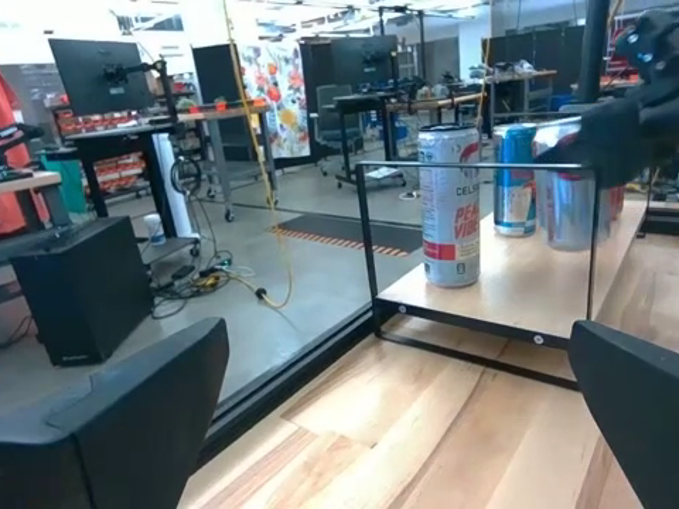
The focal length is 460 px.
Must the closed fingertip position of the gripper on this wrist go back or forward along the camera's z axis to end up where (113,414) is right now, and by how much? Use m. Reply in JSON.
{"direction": "back", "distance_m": 0.044}

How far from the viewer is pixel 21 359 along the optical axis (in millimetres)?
2211

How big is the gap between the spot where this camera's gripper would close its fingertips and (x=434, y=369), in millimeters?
311

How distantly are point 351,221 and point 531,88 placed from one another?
2111mm

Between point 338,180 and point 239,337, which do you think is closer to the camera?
point 239,337

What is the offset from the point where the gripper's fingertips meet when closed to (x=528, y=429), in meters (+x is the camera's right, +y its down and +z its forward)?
(0.121, 0.106, 0.213)

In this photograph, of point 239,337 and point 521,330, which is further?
point 239,337

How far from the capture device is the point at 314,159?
6.09m

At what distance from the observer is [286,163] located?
6.11 meters

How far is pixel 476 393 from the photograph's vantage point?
366mm

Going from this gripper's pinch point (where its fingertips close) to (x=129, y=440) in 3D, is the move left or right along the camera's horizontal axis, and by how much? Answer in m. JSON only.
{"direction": "left", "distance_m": 0.046}

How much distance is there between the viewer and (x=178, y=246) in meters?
3.21

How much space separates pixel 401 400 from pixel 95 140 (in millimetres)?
2357

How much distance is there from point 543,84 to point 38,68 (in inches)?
165.93

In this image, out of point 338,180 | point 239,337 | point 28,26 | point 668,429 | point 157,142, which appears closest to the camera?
point 668,429

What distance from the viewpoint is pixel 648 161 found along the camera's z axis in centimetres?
32.4

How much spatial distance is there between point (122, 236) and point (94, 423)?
2512 millimetres

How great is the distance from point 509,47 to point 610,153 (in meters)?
4.36

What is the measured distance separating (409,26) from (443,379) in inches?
178.22

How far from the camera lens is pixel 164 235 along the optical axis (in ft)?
11.16

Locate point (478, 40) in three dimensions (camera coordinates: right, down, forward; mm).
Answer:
(1277, -1962, 4139)

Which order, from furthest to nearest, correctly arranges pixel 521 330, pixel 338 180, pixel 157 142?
pixel 338 180
pixel 157 142
pixel 521 330

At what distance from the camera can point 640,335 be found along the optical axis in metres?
0.41

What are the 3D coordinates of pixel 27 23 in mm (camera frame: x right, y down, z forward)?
(-2402, -1784, 3619)

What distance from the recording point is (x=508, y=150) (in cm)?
54.3

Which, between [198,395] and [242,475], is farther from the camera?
[242,475]

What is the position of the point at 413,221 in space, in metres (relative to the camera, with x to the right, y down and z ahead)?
(0.546, -0.243, 3.341)
